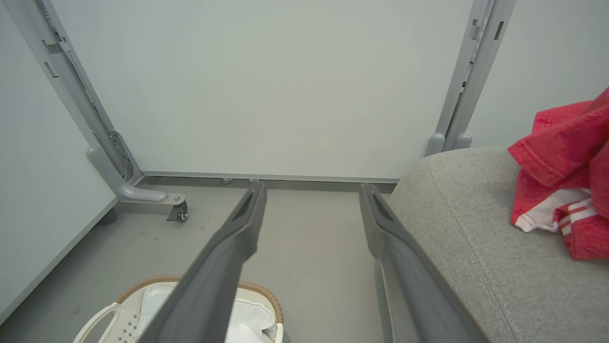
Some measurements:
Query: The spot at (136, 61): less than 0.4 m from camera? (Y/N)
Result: N
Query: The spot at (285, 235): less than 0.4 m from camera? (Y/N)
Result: N
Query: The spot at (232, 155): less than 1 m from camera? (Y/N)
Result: Y
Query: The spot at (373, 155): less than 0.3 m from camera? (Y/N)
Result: N
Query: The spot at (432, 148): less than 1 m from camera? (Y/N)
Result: Y
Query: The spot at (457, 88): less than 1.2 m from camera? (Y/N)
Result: Y
